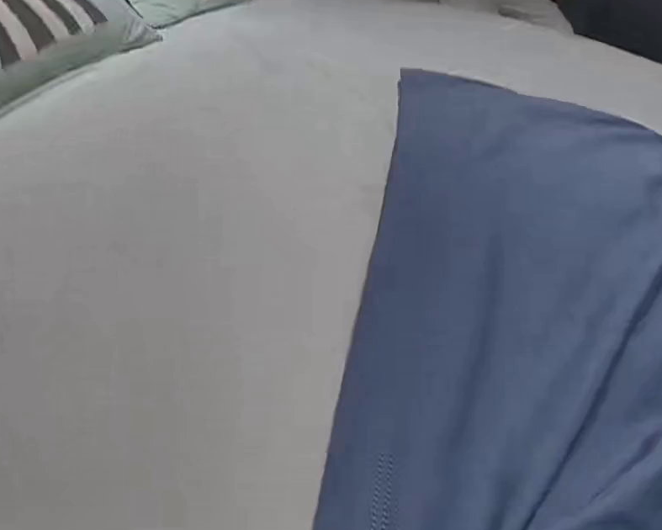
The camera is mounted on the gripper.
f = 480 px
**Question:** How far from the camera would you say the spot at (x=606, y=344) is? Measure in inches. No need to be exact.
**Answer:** 7 in.

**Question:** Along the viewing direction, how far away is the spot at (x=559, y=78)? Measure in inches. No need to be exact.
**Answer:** 23 in.

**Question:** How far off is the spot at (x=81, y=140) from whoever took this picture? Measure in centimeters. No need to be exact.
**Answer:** 34 cm.

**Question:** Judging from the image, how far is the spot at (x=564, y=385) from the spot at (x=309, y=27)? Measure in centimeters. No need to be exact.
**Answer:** 70 cm.

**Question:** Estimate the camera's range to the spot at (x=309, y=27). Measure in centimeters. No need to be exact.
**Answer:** 71 cm.

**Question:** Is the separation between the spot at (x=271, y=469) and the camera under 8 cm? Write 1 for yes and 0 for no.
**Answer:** 0

